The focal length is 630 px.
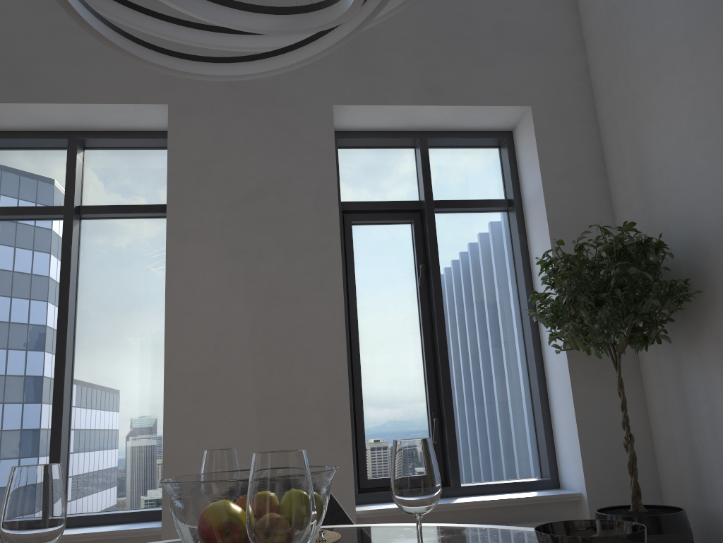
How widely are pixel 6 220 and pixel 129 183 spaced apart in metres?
0.78

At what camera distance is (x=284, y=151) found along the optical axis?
380 cm

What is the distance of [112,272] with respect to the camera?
156 inches

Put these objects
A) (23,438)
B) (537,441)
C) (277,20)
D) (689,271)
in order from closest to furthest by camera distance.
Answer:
(277,20) → (689,271) → (23,438) → (537,441)

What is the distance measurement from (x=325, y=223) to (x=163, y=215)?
113 centimetres

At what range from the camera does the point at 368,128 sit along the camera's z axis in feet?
14.0

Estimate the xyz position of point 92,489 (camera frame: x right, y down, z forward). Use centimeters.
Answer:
(-156, 126, 362)

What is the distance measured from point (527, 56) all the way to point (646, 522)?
2.91 meters

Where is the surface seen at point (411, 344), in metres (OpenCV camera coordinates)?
(0.32, 0.47, 4.07)

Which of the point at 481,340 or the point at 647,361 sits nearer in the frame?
the point at 647,361

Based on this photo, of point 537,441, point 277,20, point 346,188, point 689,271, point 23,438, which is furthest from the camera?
point 346,188

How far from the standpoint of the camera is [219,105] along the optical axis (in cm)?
383

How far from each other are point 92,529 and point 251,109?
2533mm

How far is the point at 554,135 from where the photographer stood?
406 cm

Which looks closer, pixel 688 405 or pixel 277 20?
pixel 277 20

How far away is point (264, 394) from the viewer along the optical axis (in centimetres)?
342

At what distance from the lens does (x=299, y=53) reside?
1.57m

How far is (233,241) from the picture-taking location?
11.9 ft

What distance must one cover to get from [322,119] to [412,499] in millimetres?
3192

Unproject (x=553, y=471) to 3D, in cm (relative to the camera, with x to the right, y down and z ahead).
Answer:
(118, 123, 385)

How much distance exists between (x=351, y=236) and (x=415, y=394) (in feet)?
3.64

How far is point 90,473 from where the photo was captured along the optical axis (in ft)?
12.0

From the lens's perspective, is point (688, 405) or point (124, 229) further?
point (124, 229)
